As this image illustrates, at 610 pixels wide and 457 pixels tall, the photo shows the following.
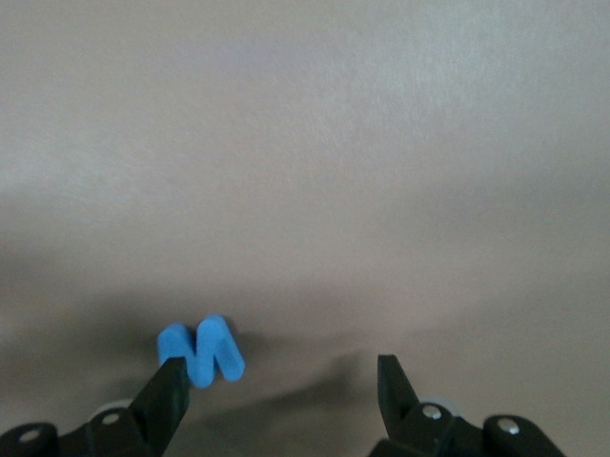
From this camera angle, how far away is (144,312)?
17.9 centimetres

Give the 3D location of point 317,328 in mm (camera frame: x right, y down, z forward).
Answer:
(5, 48, 179)

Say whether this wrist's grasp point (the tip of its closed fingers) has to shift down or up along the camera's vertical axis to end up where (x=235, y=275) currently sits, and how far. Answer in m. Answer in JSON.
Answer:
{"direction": "up", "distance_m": 0.038}

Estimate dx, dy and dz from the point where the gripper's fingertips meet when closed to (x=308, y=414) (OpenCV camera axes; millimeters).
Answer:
(11, 32, 18)

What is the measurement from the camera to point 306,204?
17.4 centimetres

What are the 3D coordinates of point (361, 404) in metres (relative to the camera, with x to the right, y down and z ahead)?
(0.027, 0.086, 0.181)

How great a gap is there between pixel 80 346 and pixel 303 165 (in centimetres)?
14.2

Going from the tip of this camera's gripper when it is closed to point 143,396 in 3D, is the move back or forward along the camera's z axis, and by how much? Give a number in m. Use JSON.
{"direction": "back", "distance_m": 0.045}

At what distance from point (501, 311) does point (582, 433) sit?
0.245 ft

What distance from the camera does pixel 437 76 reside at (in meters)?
0.169

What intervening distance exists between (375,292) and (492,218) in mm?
66

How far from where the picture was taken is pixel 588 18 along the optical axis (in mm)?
166

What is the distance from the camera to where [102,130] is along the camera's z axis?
0.173 m

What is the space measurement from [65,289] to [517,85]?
236 millimetres

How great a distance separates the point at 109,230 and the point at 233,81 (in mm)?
93

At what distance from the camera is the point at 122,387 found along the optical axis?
183 millimetres

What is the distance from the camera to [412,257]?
0.575 ft

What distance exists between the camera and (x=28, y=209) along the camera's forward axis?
0.577 ft

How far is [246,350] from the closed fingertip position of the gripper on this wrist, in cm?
2.5

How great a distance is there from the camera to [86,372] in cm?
18.2

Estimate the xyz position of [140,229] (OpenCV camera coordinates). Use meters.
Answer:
(-0.080, 0.000, 0.176)

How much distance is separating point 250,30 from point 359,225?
103mm
